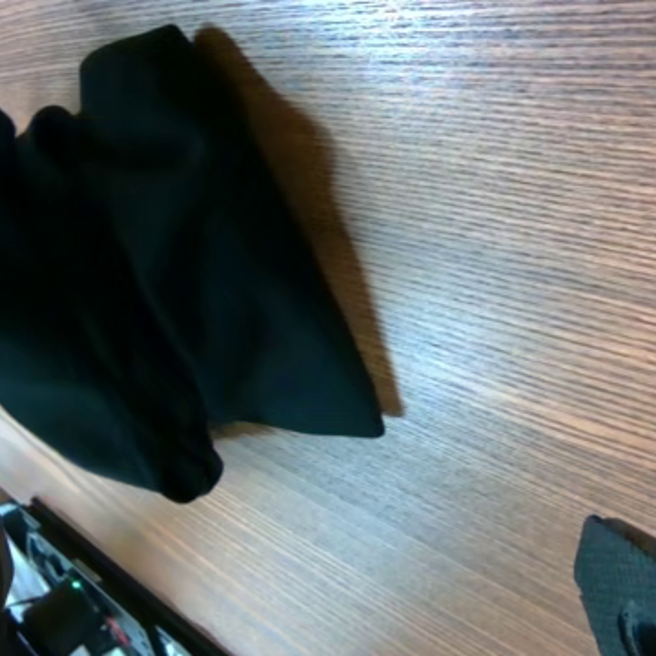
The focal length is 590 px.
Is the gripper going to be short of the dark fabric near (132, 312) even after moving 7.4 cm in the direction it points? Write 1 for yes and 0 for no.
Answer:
1
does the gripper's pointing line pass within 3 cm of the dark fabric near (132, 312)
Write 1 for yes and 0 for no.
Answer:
0
